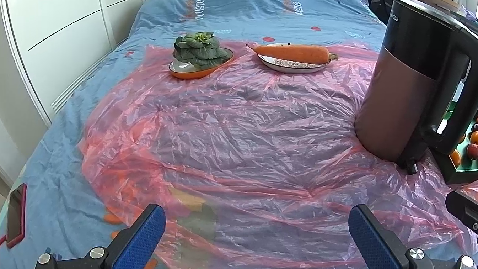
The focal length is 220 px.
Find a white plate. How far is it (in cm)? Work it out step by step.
Position in the image: (282, 66)
Endpoints: (263, 62), (319, 70)
Size in pixels = √((319 − 263)² + (70 − 62)²) = 57 px
Real size ≈ 13.3 cm
Distance from the camera = focal length × real size / size in pixels = 220 × 13.3 / 57 = 51.3 cm
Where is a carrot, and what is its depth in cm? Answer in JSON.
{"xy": [298, 53], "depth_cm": 49.6}
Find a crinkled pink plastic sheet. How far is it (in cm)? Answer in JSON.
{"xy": [252, 158], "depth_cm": 30.7}
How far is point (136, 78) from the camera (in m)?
0.51
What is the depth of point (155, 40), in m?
0.78
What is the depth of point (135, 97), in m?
0.43
